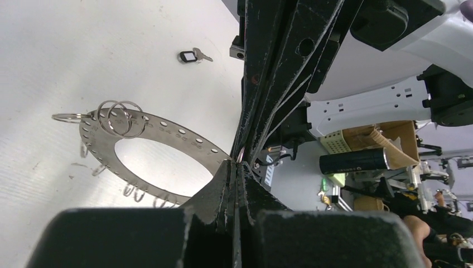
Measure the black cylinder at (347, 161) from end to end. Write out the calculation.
True size ≈ 20.9 cm
Edge pixels: (319, 164), (386, 158)
Size in pixels = √((386 - 319)² + (164 - 158)²) = 67 px
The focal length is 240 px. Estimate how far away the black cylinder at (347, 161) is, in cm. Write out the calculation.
Distance = focal length × true size / size in pixels = 240 × 20.9 / 67 = 74.9 cm
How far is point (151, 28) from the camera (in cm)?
41.5
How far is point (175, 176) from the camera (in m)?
0.397
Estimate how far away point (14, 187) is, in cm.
24.7
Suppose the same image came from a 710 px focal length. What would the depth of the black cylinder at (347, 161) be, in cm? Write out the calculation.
Distance = focal length × true size / size in pixels = 710 × 20.9 / 67 = 221.5 cm
